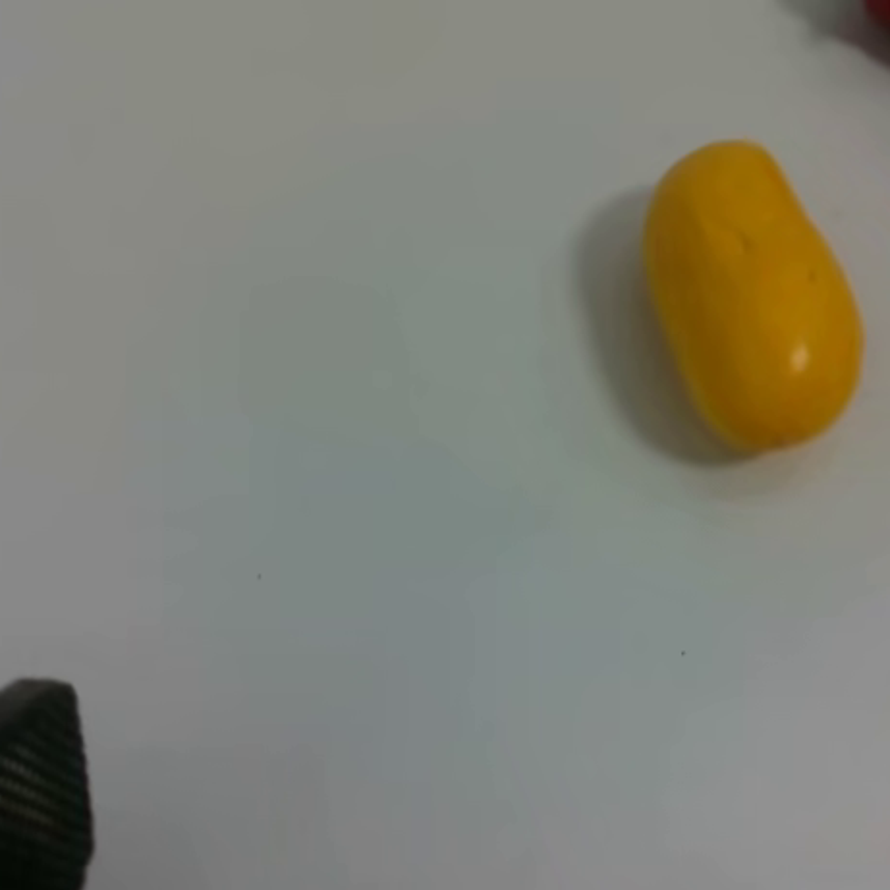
Teleop here, how wide is the mango so I can set the jaws?
Answer: ~5.9 cm.
From this vantage point, how far off is the mango?
Answer: ~35.9 cm.
Work out how long the mango is.
Answer: ~10.3 cm.
